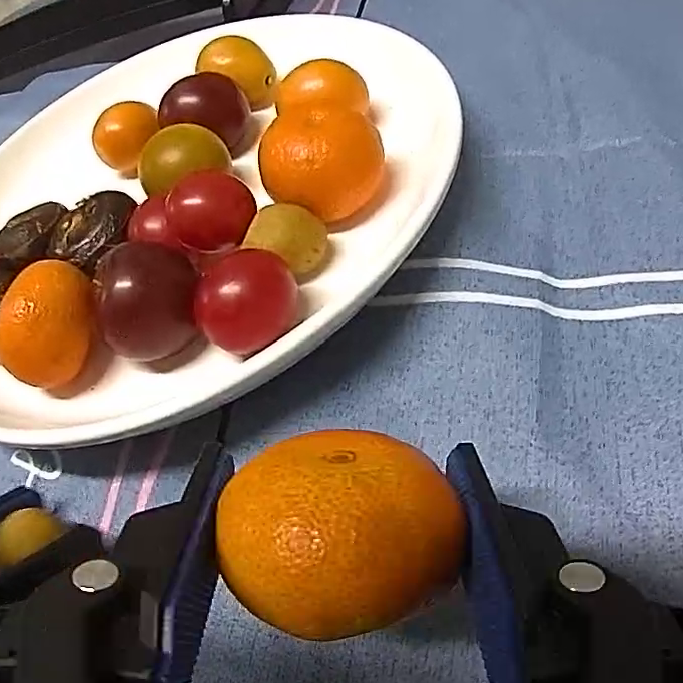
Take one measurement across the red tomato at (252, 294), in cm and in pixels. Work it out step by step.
Actual span ≈ 3.2 cm
Endpoints: (200, 328), (291, 271)
Span in the image = √((291 - 200)² + (328 - 271)²) = 107 px
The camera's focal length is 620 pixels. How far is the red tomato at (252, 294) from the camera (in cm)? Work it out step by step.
Depth = focal length · actual span / span in the image = 620 · 3.2 / 107 = 18.5 cm
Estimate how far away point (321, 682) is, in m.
0.13
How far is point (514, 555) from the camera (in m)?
0.08
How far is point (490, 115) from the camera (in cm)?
25.5
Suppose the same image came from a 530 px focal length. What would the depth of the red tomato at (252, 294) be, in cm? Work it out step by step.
Depth = focal length · actual span / span in the image = 530 · 3.2 / 107 = 15.9 cm
